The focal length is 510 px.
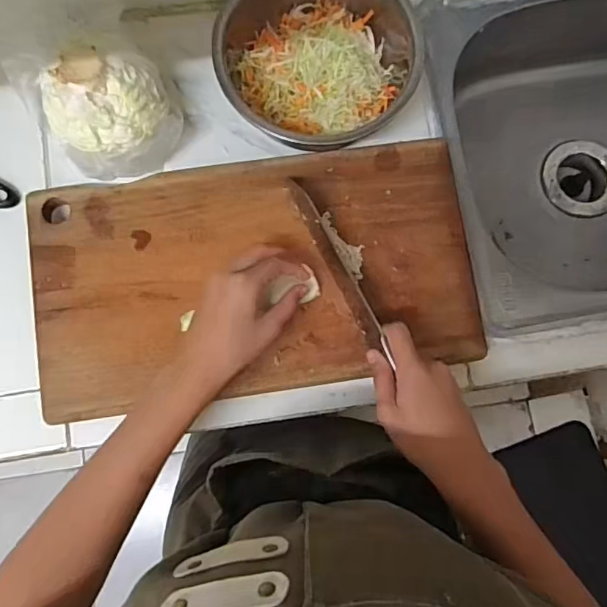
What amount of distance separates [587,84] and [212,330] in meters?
0.791

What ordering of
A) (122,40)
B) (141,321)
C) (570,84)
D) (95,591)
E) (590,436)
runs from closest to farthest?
(95,591)
(141,321)
(122,40)
(570,84)
(590,436)

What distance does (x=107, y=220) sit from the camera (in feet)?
1.618

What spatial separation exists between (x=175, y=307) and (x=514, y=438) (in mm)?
1215

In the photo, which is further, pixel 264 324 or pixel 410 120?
pixel 410 120

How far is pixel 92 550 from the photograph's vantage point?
370mm

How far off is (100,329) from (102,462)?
0.137 m

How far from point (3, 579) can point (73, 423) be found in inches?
6.49

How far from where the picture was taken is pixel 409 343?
42.6 centimetres

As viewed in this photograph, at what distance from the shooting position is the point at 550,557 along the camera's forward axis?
379mm

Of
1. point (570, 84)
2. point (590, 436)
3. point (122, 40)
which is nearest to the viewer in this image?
point (122, 40)

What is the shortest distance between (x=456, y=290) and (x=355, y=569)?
27.7cm

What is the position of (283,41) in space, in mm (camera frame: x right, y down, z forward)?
(-21, -274, 531)

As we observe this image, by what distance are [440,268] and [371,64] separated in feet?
0.710

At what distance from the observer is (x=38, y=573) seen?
352 mm

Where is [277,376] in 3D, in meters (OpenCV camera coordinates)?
(-0.024, 0.068, 0.475)

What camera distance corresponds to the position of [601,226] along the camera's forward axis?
0.875m

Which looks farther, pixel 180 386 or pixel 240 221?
pixel 240 221

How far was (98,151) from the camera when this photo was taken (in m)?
0.484

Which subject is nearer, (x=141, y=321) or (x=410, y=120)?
(x=141, y=321)

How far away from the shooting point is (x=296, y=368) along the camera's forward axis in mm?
478

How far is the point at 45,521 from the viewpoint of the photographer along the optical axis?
0.367 m

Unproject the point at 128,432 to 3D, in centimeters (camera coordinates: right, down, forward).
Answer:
(-13.8, 10.2, 40.2)
